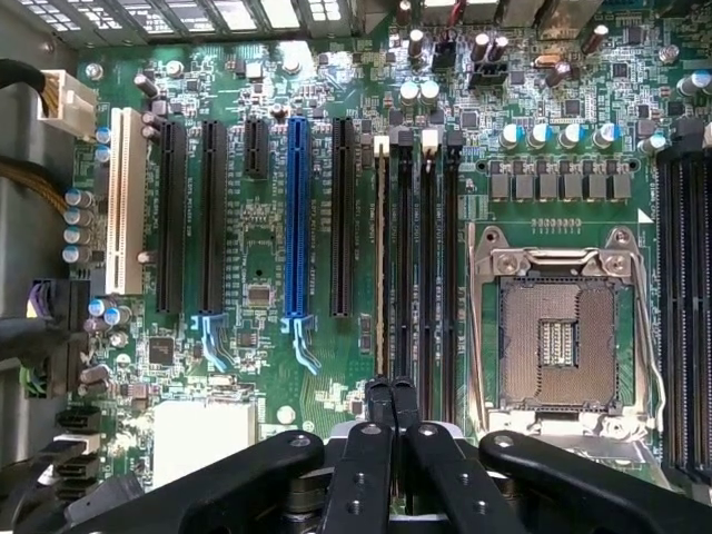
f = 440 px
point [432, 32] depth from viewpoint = 20.2 cm
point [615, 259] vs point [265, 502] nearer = point [265, 502]
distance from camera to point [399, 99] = 20.2 cm
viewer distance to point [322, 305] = 20.3 cm
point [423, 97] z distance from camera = 19.5 cm
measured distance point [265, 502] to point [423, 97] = 17.1 cm
